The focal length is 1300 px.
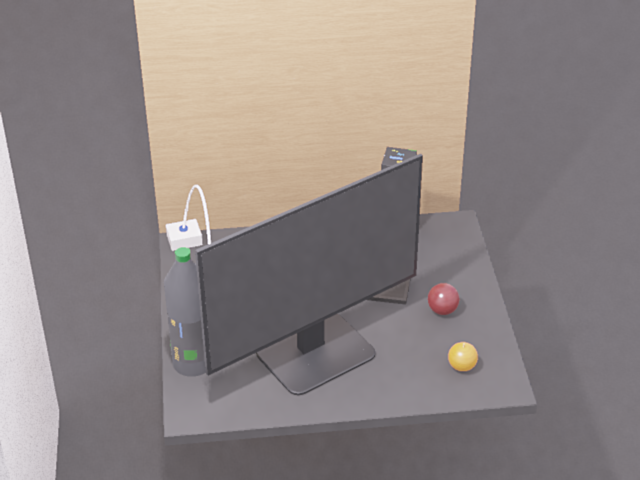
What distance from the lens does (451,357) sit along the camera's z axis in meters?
2.743

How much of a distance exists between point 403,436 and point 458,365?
736mm

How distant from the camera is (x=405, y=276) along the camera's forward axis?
2836 millimetres

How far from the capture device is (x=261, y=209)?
11.074 feet

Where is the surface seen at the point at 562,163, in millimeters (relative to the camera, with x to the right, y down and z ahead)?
(810, -256, 4341)

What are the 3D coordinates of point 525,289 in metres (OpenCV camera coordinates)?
(0.611, 0.147, 3.862)

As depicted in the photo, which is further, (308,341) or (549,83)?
(549,83)

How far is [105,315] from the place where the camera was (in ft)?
12.420

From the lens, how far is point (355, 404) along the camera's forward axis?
8.839 ft

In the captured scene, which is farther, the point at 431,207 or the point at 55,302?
the point at 55,302

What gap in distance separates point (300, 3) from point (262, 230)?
738mm

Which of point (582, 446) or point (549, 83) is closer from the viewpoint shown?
point (582, 446)

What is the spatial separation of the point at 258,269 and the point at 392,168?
0.342m

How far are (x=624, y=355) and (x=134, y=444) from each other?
1379 mm

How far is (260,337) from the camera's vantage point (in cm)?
266.0

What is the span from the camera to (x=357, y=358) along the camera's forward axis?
9.130 ft

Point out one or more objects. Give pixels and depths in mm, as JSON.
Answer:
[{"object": "bottle", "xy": [184, 315], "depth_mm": 2644}, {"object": "ball", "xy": [443, 299], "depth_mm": 2853}]

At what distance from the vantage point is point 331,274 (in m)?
2.683
